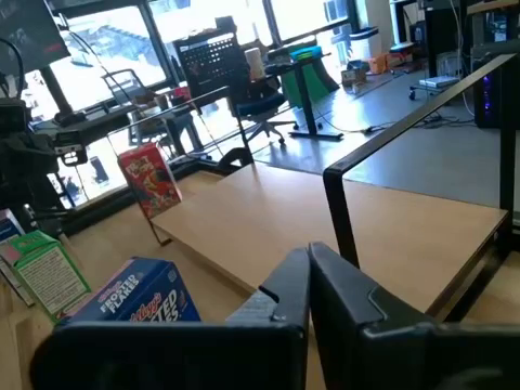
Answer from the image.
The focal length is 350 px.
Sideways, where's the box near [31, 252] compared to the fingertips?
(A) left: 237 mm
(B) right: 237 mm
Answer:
A
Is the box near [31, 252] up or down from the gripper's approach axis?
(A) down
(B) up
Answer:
A
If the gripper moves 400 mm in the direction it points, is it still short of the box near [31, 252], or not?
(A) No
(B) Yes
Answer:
A
